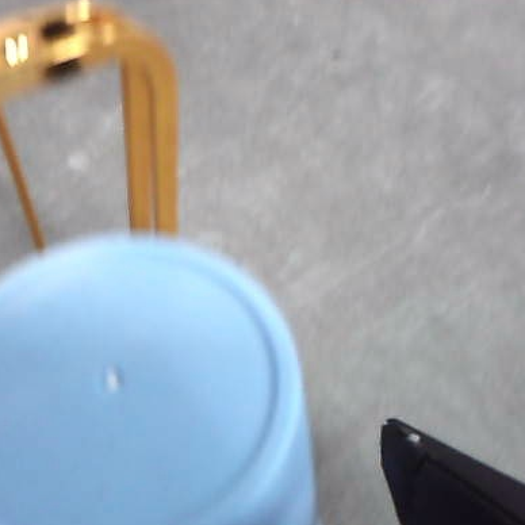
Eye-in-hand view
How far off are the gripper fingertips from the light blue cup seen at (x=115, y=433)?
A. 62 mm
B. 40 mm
B
